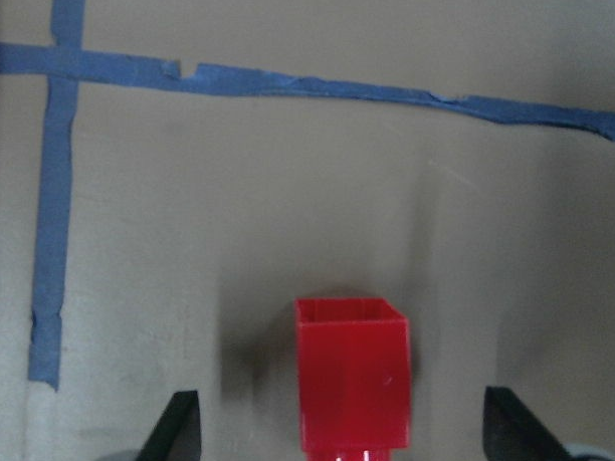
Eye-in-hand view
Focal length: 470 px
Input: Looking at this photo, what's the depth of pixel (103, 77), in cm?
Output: 14.7 centimetres
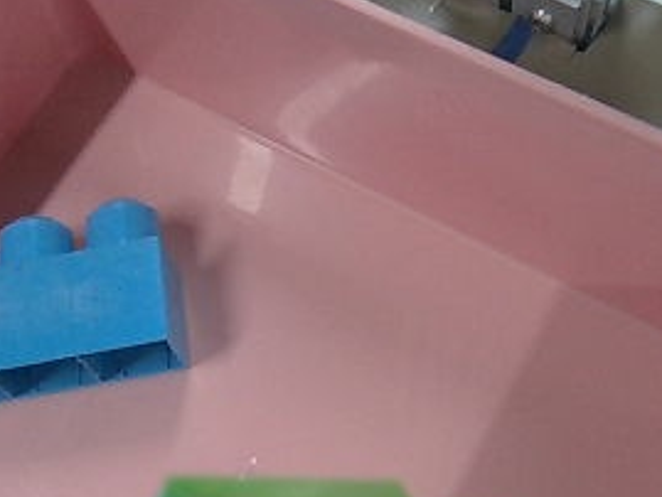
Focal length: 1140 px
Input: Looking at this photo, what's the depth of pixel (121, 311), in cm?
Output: 36.3 centimetres
